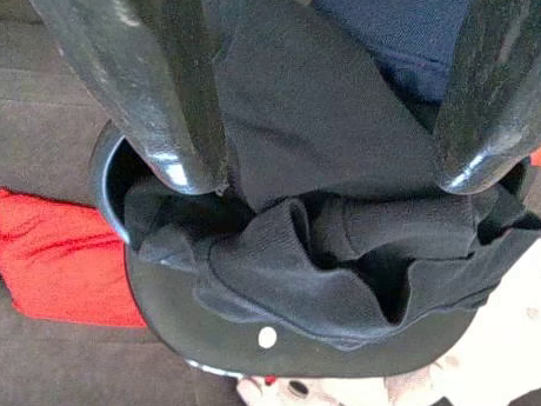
Could you estimate how far the point at (395, 170) is from the camera? In mm, please.
approximately 180 mm
Next, the distance between the point at (340, 225) and the point at (256, 246). In mm, please.
approximately 44 mm
How much is the distance from the point at (285, 285) to the point at (395, 170)? In mm, please.
approximately 86 mm
Compare the depth of the point at (74, 160) and the point at (340, 225); which is closer to the camera?
the point at (340, 225)
hey which is further back, the point at (256, 246) or the point at (49, 366)
the point at (49, 366)
Depth reading at the point at (349, 124)? In mm, please.
approximately 173 mm
depth of the point at (285, 285)
In mm, please.
approximately 233 mm
